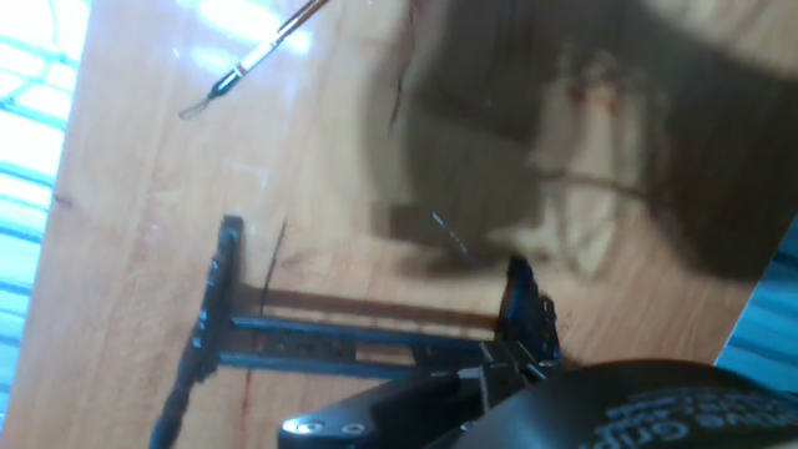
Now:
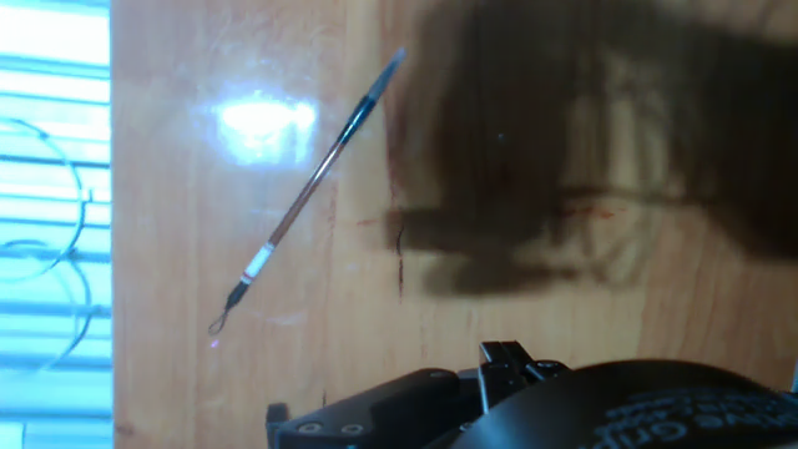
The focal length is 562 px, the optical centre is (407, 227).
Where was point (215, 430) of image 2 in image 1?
[162, 226]
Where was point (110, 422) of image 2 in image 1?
[49, 189]
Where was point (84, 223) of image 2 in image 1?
out of view
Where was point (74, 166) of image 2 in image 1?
out of view
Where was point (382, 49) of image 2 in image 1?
out of view
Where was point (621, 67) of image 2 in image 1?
out of view
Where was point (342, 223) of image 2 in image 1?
[348, 39]
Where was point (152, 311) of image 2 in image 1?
[123, 76]
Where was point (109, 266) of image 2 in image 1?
[86, 12]
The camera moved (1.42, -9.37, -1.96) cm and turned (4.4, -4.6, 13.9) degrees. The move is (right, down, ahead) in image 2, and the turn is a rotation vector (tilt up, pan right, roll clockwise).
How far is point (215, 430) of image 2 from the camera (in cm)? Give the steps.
Match in image 1: (162, 226)
Lens distortion: small
Corrected for the turn = (162, 226) rotated by (-4.4, 4.6, -13.9) degrees = (224, 320)
Parallax in y = 320 - 430 = -110 px
Pixels from centre = 320 - 227 = 93 px
Depth = (focal length × move down - pixels from centre × move ahead) / parallax = (562 × (-9.37) - 93 × (-1.96)) / (-110) = (-5265.94 - (-182.28)) / (-110) = -5083.66 / (-110) = 46.2 cm
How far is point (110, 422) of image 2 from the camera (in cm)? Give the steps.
Match in image 1: (49, 189)
Lens distortion: small
Corrected for the turn = (49, 189) rotated by (-4.4, 4.6, -13.9) degrees = (114, 311)
Parallax in y = 311 - 422 = -111 px
Pixels from centre = 311 - 227 = 84 px
Depth = (focal length × move down - pixels from centre × move ahead) / parallax = (562 × (-9.37) - 84 × (-1.96)) / (-111) = (-5265.94 - (-164.64)) / (-111) = -5101.3 / (-111) = 46.0 cm
